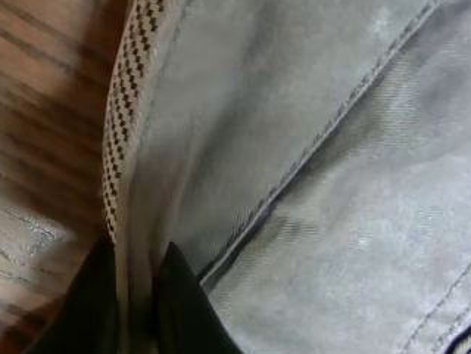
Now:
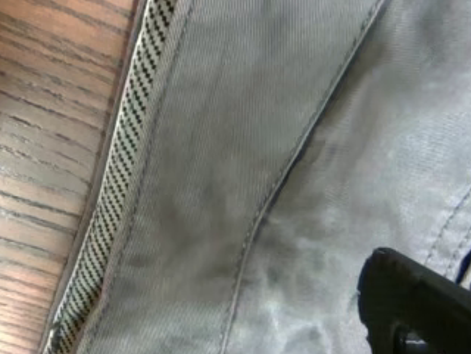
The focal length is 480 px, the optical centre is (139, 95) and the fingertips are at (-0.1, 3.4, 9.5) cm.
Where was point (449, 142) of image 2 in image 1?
[430, 238]
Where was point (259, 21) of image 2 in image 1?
[237, 74]
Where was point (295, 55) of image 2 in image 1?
[271, 120]
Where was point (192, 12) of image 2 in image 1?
[167, 61]
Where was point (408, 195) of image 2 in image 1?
[378, 296]
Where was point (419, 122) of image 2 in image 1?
[399, 209]
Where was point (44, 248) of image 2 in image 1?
out of view
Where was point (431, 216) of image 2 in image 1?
[400, 323]
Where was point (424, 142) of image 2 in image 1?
[403, 235]
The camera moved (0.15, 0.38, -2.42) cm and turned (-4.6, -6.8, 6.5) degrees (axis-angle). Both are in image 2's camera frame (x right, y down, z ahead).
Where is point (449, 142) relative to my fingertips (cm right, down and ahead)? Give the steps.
In image 1: (430, 238)
Lens distortion: small
Without the rotation = (430, 238) rotated by (4.6, 6.8, -6.5) degrees = (521, 168)
Disparity in x = 521 - 449 = 72 px
Pixels from centre = 521 - 139 = 382 px
Depth = (focal length * move right - pixels from centre * move ahead) / disparity = (480 * 0.15 - 382 * (-2.42)) / 72 = (72 - (-924.44)) / 72 = 996.44 / 72 = 13.8 cm
Right of the camera = (x - centre x) * depth / focal length = (449 - 139) * 13.8 / 480 = 8.9 cm
Down from the camera = (y - centre y) * depth / focal length = (142 - 95) * 13.8 / 480 = 1.4 cm
From the fingertips = (right, down, depth) - fingertips = (8.9, 1.4, 13.8) - (-0.1, 3.4, 9.5) = (9.0, -2.0, 4.3) cm
Between the fingers? no
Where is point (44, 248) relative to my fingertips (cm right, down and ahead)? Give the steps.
In image 1: out of view, so can't triangulate
Depth ~ 13.7 cm
Right of the camera = (x - centre x) * depth / focal length = (44 - 139) * 13.7 / 480 = -2.7 cm
Down from the camera = (y - centre y) * depth / focal length = (248 - 95) * 13.7 / 480 = 4.4 cm
From the fingertips = (right, down, depth) - fingertips = (-2.7, 4.4, 13.7) - (-0.1, 3.4, 9.5) = (-2.6, 1.0, 4.2) cm
Between the fingers? no
